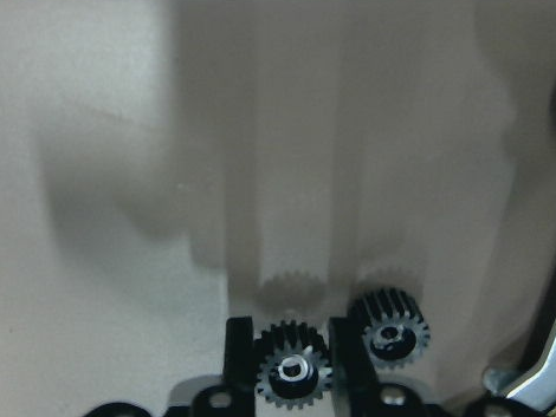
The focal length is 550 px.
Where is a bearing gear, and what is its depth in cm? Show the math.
Location: (293, 377)
Opposite edges: (293, 321), (293, 406)
Apparent span = 406 - 321 = 85 px
True span ≈ 2.3 cm
Distance = focal length * true span / apparent span = 550 * 2.3 / 85 = 14.9 cm
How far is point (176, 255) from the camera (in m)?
0.154
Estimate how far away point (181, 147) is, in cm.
14.0
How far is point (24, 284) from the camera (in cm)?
15.6
